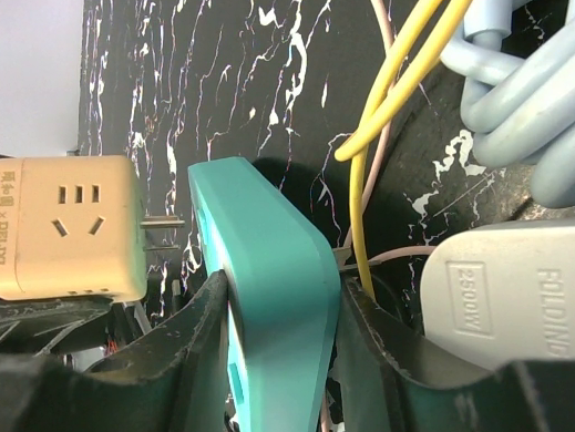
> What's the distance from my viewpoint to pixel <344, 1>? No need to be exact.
Depth: 7 in.
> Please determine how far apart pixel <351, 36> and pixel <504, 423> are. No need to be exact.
roughly 6 in
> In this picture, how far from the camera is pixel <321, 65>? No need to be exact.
Looks like 7 in.
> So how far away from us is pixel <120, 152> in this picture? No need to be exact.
The depth is 18 in.
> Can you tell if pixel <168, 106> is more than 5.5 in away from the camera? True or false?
True.
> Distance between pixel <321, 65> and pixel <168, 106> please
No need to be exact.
Around 7 in.
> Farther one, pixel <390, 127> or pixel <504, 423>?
Pixel <390, 127>.
